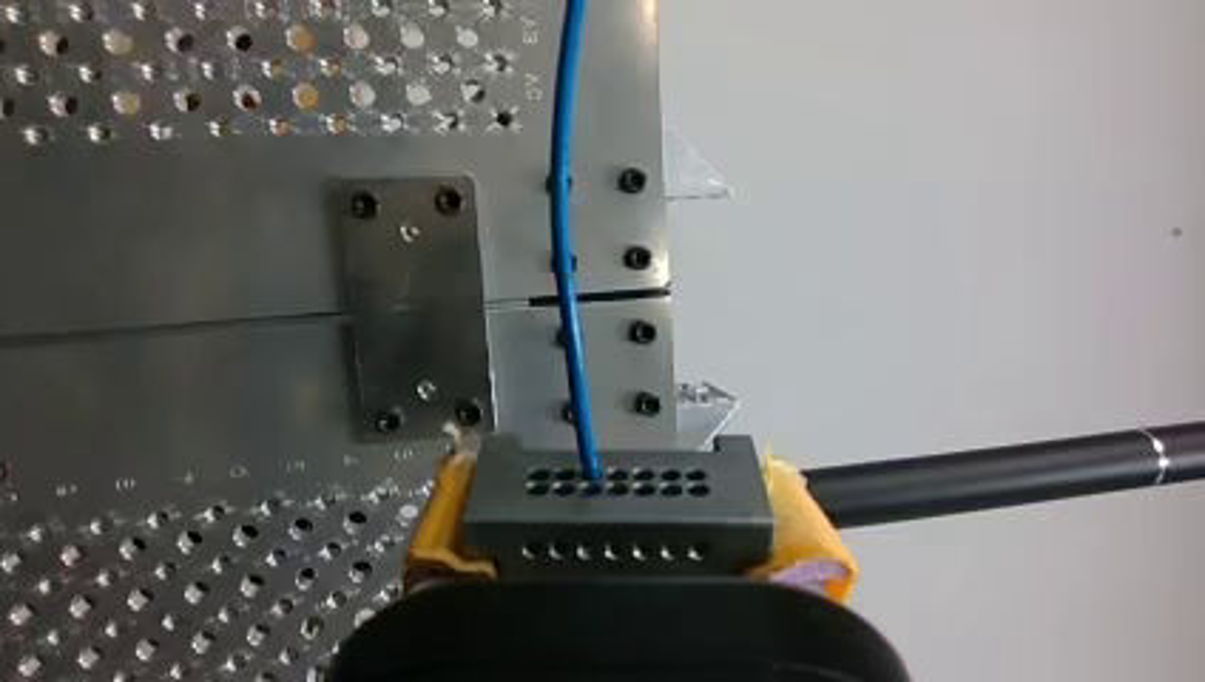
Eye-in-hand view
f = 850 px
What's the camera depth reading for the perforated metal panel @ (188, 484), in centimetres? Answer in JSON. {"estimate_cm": 32.1}
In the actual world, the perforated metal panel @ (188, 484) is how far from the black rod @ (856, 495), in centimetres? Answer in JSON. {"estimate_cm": 29.0}
